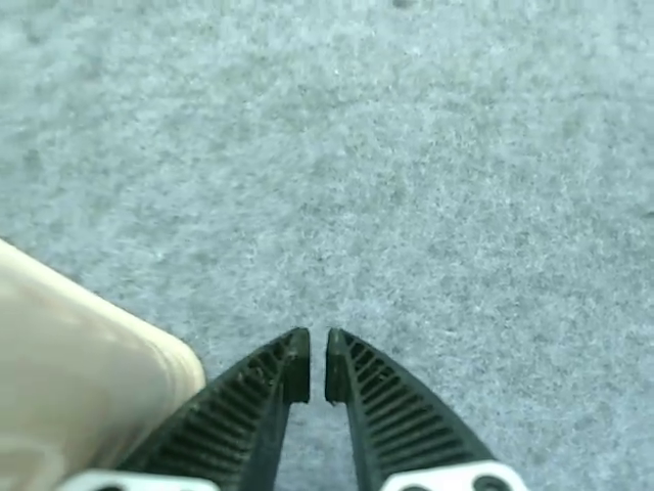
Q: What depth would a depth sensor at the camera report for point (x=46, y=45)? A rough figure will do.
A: ~149 mm
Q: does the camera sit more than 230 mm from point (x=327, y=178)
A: No
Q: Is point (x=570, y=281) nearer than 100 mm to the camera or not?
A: No
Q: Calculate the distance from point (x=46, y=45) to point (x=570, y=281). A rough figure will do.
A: ~193 mm
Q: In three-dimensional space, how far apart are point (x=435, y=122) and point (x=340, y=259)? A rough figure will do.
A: ~62 mm
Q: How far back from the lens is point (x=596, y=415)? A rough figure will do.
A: ~155 mm
